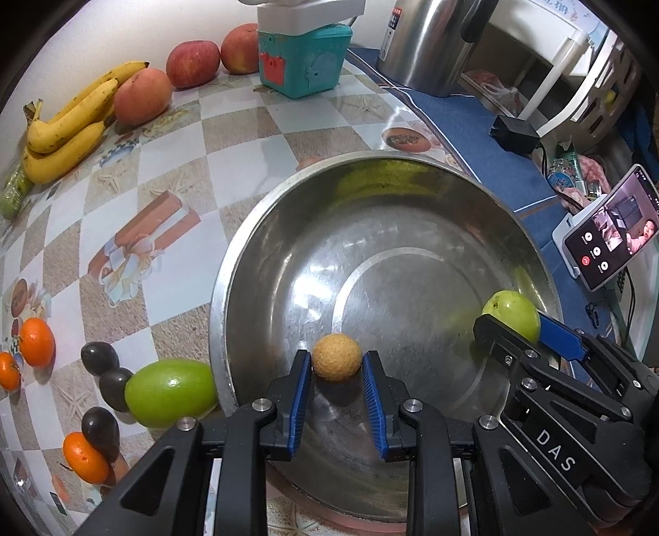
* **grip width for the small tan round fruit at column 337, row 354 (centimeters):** 2.4
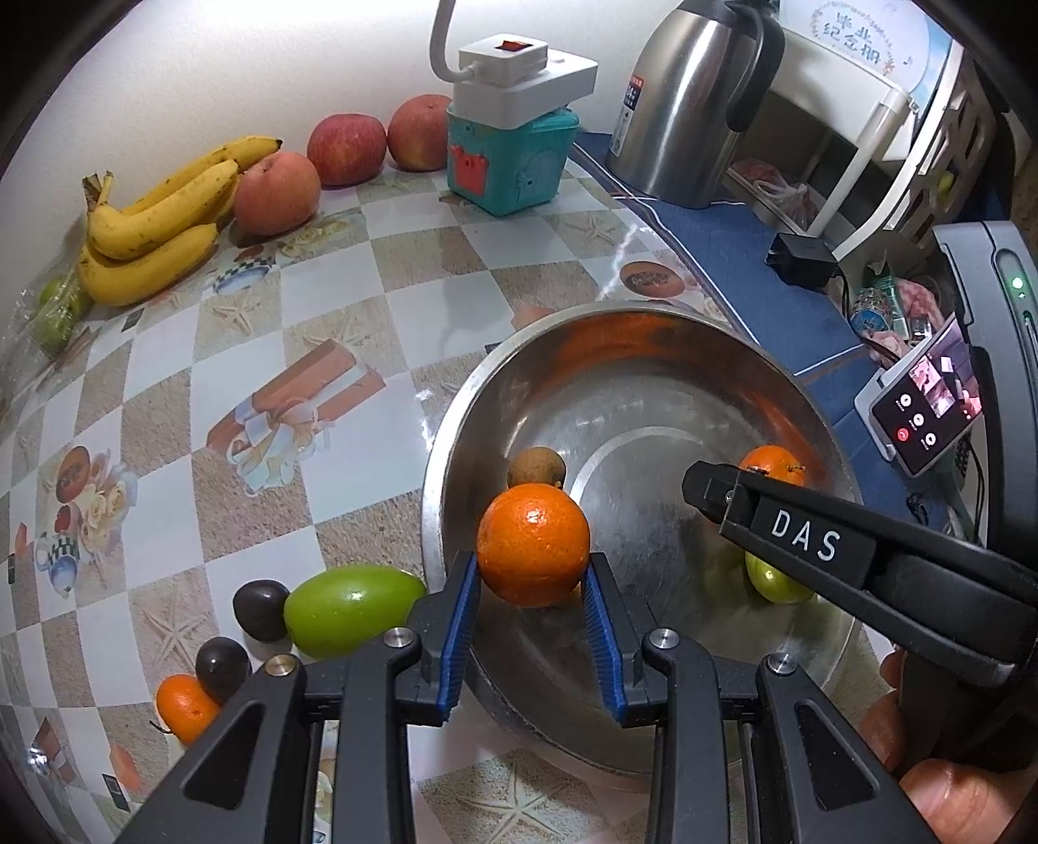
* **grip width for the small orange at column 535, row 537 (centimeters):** 3.2
